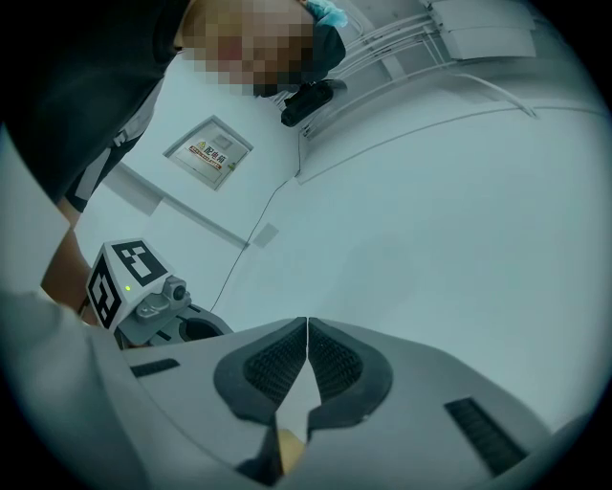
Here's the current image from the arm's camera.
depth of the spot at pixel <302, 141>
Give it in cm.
145.9cm
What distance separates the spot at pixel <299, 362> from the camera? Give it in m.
0.089m
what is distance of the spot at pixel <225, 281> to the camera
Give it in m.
0.845m
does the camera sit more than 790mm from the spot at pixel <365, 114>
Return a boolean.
True
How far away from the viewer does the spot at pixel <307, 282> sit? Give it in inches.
23.1in
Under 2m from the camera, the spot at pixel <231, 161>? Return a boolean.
True
